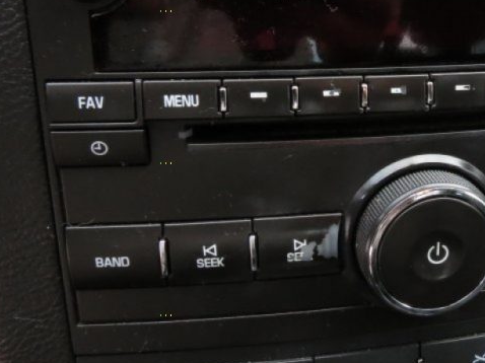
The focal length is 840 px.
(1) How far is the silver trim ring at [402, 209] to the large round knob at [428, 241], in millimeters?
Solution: approximately 12 millimeters
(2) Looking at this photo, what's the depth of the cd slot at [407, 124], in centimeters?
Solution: approximately 25 centimeters
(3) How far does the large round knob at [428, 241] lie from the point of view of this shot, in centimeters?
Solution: approximately 23 centimeters
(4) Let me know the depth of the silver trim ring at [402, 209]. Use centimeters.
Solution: approximately 23 centimeters
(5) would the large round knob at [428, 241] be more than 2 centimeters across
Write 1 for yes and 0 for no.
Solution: 1
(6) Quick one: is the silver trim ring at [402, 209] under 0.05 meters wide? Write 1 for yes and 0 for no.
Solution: 1
